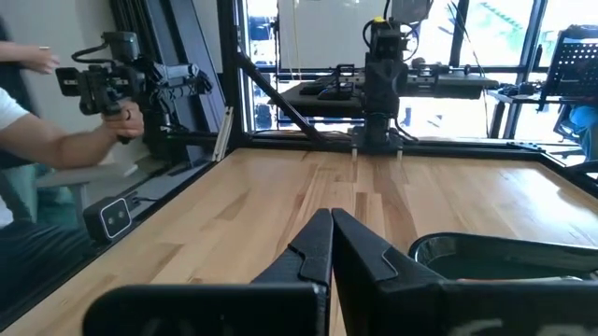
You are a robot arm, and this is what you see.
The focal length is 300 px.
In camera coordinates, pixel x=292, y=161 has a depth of 0.71 m.
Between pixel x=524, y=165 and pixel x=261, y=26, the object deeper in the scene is pixel x=261, y=26.
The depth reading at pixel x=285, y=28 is 3.32 m.
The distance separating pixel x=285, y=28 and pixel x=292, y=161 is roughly 3.03 m.
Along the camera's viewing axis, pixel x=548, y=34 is 3.33 m out.
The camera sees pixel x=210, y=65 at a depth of 2.93 m.
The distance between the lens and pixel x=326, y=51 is 3.34 m.
